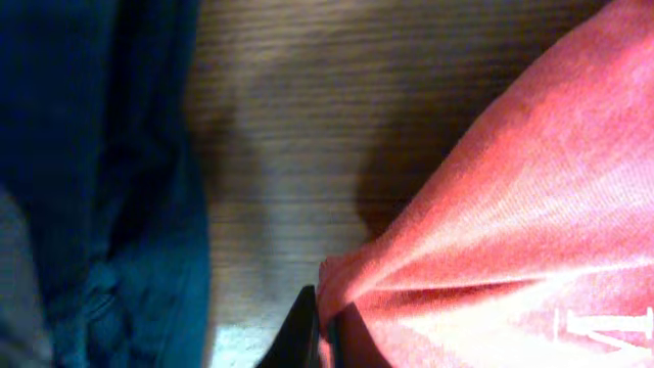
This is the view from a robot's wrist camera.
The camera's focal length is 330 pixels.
How far do I need to slide sideways to line up with the clothes at (511, 204) in inches? Round it.
2 inches right
how far up or down should you move the gripper, in its own frame, to line up on the clothes at (511, 204) in inches? Round it.
1 inch up
Question for the scene: gripper goes 0.86 inches ahead in its facing direction — is the clothes at (511, 204) still beyond it?
No
